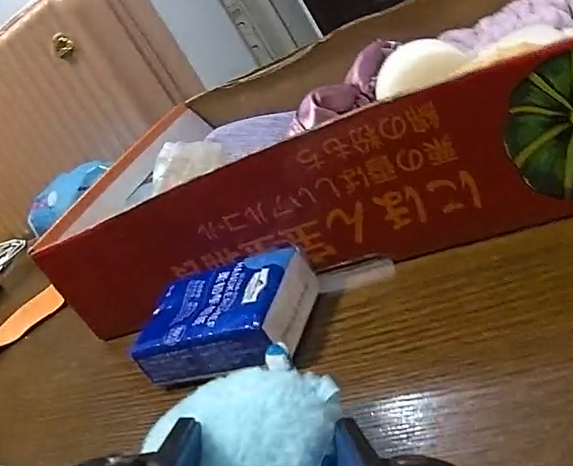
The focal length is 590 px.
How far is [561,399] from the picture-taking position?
0.148m

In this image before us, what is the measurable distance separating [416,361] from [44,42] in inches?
20.66

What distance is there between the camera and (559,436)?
0.138 metres

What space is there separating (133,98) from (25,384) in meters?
0.324

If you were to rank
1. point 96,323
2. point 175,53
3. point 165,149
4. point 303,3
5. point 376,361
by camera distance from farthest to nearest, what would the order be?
point 303,3, point 175,53, point 165,149, point 96,323, point 376,361

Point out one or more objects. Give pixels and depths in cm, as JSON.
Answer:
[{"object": "pink suitcase", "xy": [61, 83], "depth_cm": 57.5}]

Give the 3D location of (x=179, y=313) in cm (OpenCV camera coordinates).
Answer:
(-4.8, 3.5, 25.7)

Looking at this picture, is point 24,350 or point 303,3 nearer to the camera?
point 24,350

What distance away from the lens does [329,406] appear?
5.52 inches

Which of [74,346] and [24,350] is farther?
[24,350]

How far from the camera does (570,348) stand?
16.2cm

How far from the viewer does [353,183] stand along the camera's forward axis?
0.762ft

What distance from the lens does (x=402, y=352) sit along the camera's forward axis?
0.201 meters

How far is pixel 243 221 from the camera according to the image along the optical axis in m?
0.258

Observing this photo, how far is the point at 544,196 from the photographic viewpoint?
212mm

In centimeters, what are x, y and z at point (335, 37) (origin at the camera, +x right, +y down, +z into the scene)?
(3.7, -14.9, 42.7)

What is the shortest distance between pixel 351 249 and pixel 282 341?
0.175ft

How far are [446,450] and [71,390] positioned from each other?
232 mm
